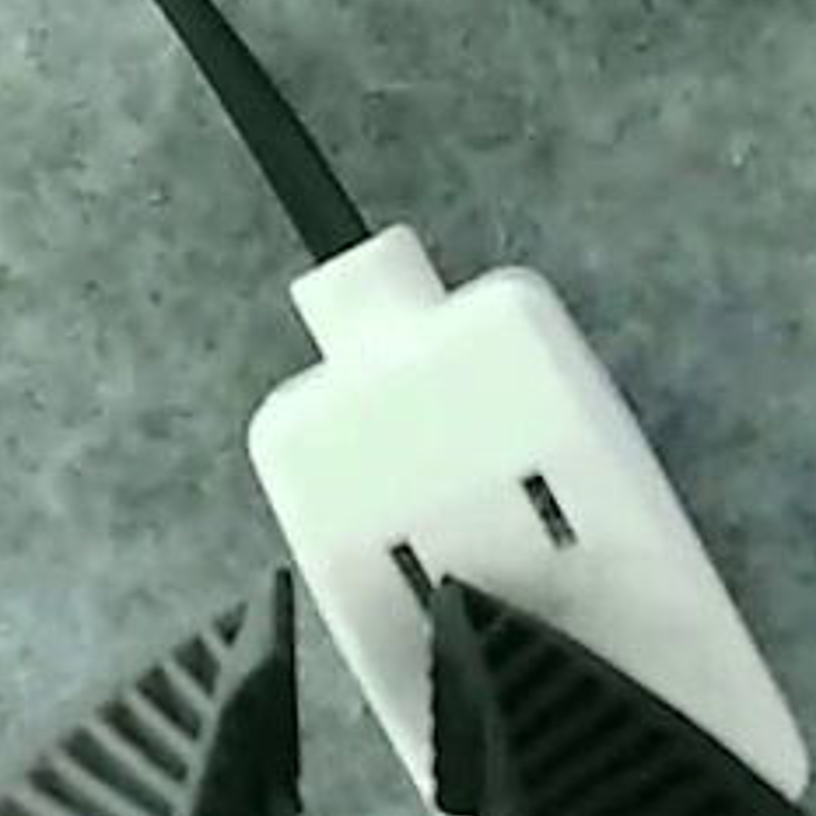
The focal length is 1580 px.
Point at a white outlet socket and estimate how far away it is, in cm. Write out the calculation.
Position in the image: (527, 541)
Opposite edges: (338, 649), (665, 474)
Size in pixels = √((665 − 338)² + (649 − 474)²) = 371 px
True size ≈ 3.1 cm
Depth = focal length × true size ÷ size in pixels = 1580 × 3.1 ÷ 371 = 13.2 cm
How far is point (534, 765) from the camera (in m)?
0.102
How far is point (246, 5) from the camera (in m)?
0.133
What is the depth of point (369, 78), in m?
0.135
